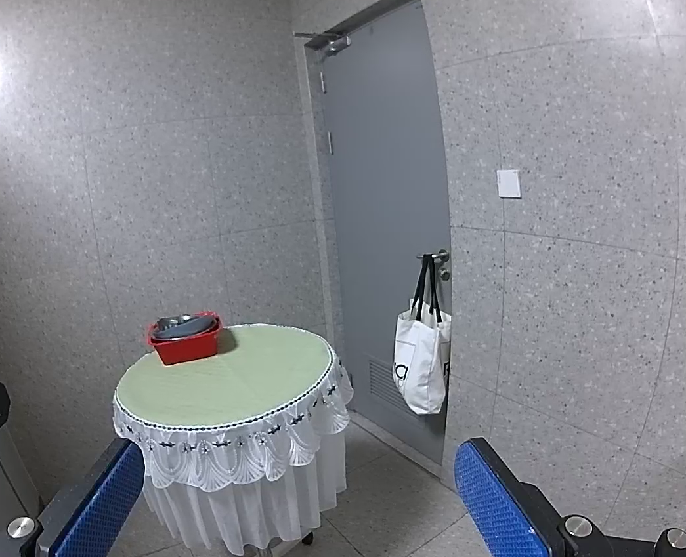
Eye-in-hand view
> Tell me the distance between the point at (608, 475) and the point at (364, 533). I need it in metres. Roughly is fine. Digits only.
0.9
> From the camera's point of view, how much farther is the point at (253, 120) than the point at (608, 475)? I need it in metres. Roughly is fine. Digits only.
0.9
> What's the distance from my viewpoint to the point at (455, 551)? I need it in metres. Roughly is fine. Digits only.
1.2
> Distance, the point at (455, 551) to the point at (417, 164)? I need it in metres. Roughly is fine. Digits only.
1.4
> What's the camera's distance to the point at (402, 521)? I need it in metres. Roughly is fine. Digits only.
1.4
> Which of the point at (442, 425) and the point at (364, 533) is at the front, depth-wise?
point at (364, 533)
